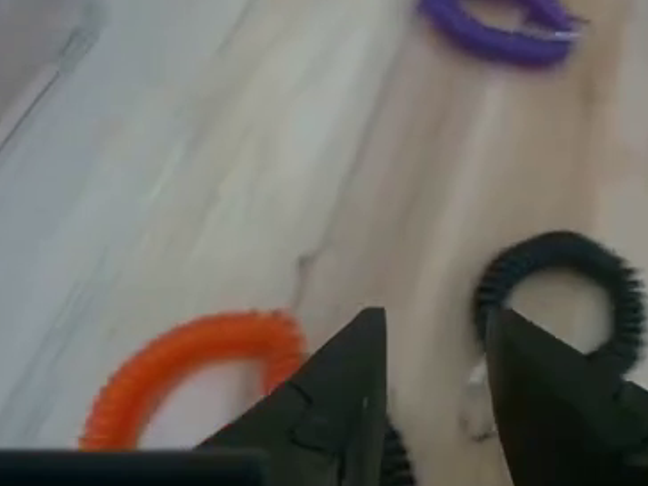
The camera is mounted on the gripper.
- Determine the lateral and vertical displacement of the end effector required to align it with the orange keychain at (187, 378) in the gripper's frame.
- Left: 2 in, down: 1 in.
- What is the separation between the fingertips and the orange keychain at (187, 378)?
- Around 3 in.
